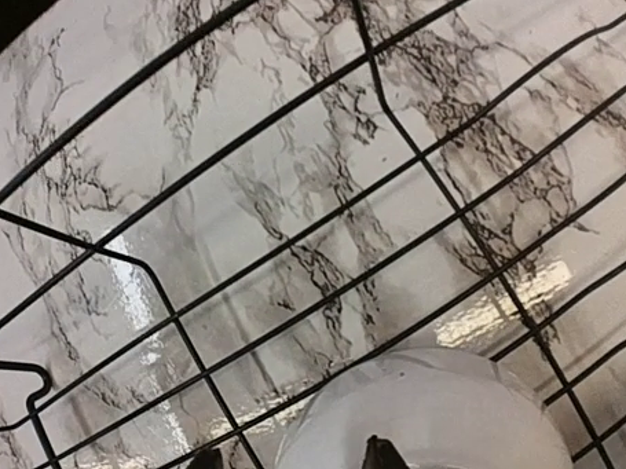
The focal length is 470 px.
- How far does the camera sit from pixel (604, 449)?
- 15.8 centimeters
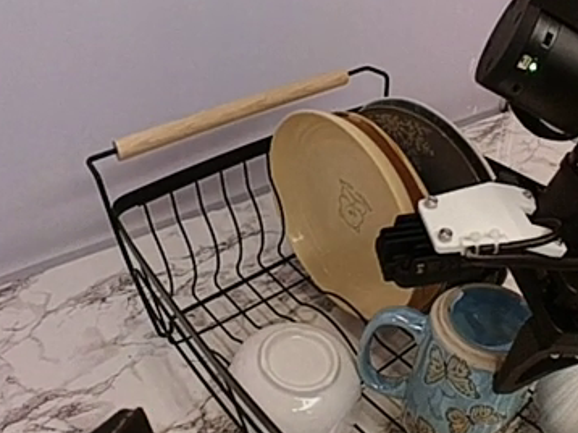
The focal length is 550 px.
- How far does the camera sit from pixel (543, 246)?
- 25.3 centimeters
